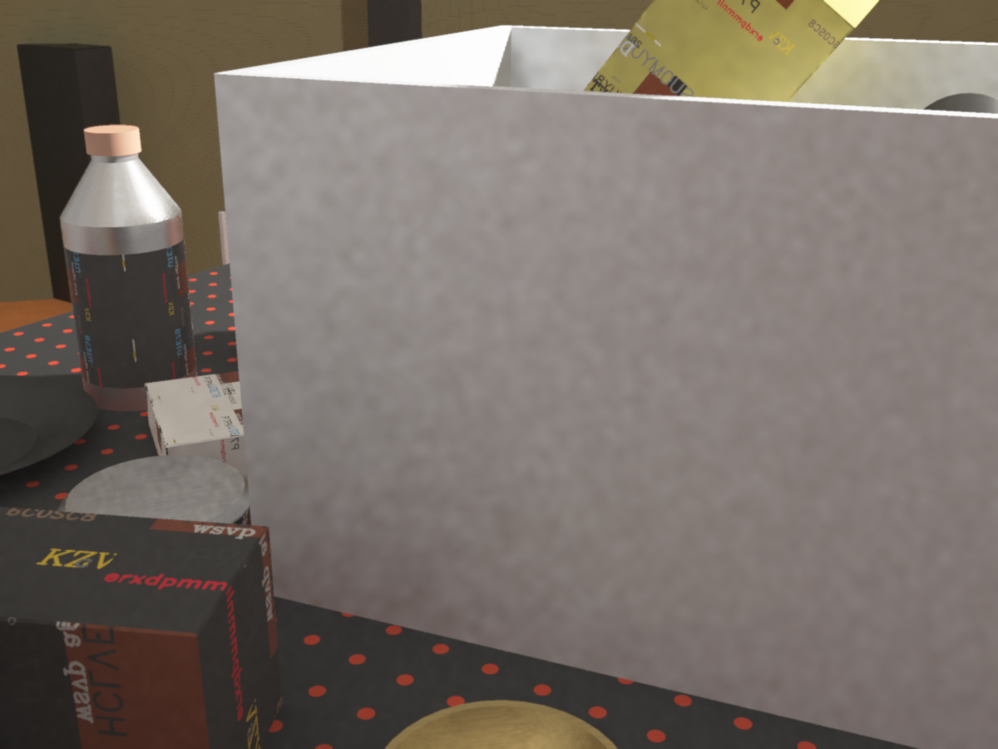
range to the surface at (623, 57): 39.6 cm
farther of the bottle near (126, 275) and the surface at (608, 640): the bottle near (126, 275)
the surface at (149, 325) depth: 64.4 cm
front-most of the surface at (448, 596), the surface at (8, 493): the surface at (448, 596)
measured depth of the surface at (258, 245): 41.4 cm
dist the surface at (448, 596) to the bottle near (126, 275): 30.9 cm
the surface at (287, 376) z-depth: 43.0 cm
